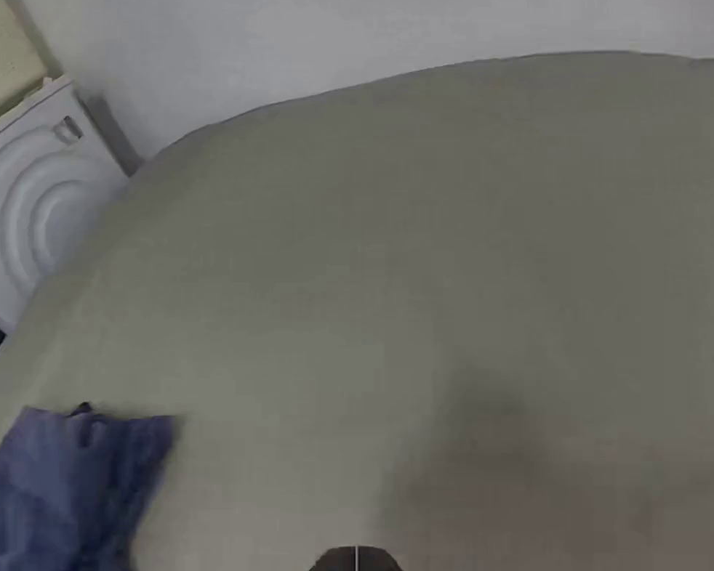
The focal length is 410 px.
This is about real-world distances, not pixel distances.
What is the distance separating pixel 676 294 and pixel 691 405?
0.279 feet

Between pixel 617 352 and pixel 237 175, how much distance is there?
0.58 m

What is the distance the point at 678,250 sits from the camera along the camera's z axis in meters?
0.25

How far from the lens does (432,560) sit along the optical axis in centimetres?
16.0

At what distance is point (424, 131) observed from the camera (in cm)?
52.0

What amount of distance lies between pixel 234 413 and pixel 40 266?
825 mm

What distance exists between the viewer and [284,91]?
3.180 feet

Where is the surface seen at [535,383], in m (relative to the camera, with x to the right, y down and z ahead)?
(0.100, 0.051, 0.212)

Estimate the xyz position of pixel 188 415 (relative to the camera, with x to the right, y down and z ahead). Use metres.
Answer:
(-0.126, 0.093, 0.279)

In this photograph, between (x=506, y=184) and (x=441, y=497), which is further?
(x=506, y=184)

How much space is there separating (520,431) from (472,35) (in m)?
0.88

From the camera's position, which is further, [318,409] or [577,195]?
[577,195]

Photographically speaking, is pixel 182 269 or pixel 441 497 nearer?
pixel 441 497

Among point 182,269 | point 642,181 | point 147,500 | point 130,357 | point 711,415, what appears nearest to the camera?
point 711,415

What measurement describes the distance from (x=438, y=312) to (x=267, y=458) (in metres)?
0.15

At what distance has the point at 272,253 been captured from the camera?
40.1 cm

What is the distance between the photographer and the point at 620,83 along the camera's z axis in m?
0.52

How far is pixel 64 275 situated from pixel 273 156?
0.44 metres

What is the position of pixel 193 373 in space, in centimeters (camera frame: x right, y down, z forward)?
(-13.3, 6.8, 31.3)

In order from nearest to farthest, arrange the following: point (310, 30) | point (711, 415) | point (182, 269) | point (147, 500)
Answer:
point (711, 415) → point (147, 500) → point (182, 269) → point (310, 30)

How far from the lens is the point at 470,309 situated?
26.6cm

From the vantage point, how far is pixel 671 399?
0.573ft

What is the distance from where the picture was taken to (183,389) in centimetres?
30.2
